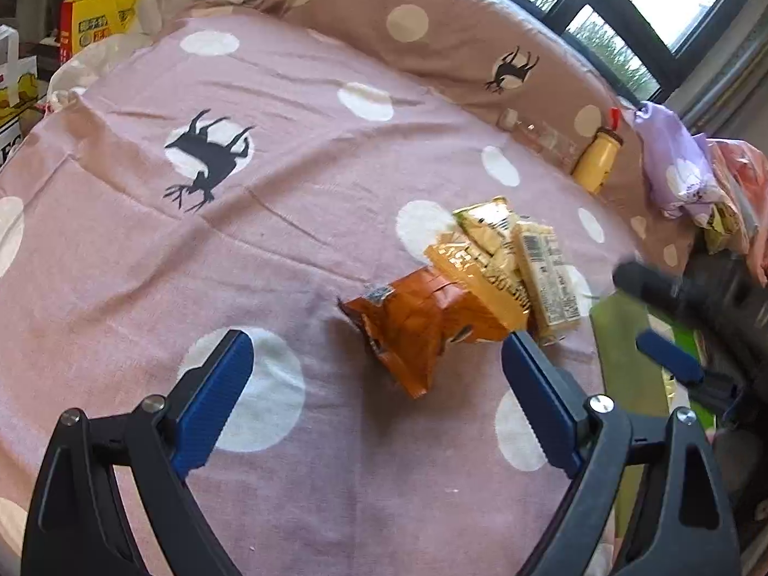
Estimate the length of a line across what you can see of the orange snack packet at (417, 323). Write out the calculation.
True span ~ 6.1 cm
Endpoints: (374, 354), (465, 289)
Apparent span = sqrt((465 - 374)**2 + (354 - 289)**2) = 112 px
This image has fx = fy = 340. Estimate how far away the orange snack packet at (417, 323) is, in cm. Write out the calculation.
Distance = focal length * true span / apparent span = 340 * 6.1 / 112 = 18.5 cm
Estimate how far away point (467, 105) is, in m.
0.543
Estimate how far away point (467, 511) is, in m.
0.152
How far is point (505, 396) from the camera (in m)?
0.218
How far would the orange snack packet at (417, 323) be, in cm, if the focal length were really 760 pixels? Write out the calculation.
Distance = focal length * true span / apparent span = 760 * 6.1 / 112 = 41.4 cm
